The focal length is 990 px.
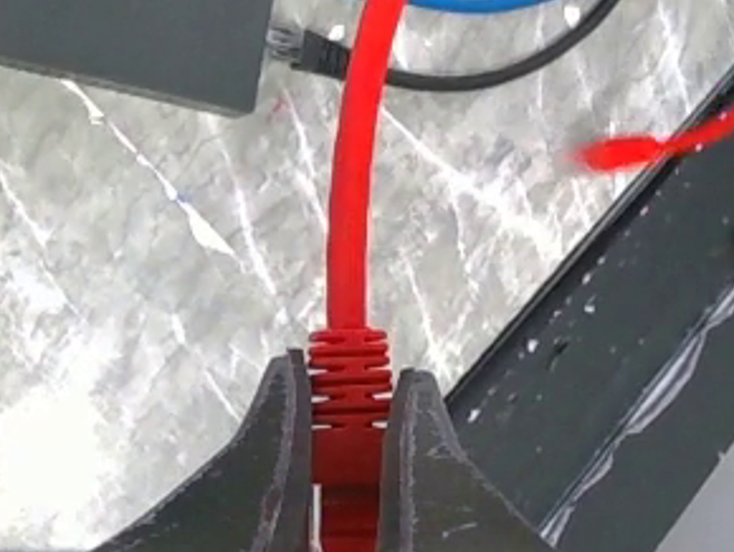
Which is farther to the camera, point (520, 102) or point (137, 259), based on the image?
point (520, 102)

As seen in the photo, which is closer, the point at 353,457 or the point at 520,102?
the point at 353,457

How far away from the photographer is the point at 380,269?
38.4 centimetres

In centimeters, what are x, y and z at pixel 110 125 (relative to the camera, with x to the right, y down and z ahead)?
(-8.7, -5.1, 33.9)

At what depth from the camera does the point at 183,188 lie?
0.351 m

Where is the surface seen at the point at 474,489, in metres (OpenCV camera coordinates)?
(0.010, 0.021, 0.095)

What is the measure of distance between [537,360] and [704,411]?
0.312ft

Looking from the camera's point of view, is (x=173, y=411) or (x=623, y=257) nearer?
(x=173, y=411)

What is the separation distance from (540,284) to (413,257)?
6.0 cm

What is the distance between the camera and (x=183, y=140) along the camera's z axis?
0.350 metres

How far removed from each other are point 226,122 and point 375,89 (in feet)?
0.713

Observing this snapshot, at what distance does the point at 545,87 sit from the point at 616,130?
0.040 metres

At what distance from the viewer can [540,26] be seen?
0.404m

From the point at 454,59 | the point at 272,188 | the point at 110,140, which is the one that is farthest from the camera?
the point at 454,59

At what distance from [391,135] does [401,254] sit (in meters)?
0.046

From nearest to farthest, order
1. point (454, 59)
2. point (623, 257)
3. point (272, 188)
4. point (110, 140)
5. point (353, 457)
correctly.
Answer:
point (353, 457), point (110, 140), point (272, 188), point (454, 59), point (623, 257)

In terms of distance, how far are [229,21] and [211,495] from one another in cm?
25.7

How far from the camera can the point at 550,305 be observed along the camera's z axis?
0.417m

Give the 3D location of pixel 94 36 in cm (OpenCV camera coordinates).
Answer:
(-8.4, -7.4, 31.1)

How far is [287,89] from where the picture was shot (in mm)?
363

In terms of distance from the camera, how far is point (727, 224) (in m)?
0.450

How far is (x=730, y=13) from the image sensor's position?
0.444 m

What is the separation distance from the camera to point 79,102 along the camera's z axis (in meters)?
0.335
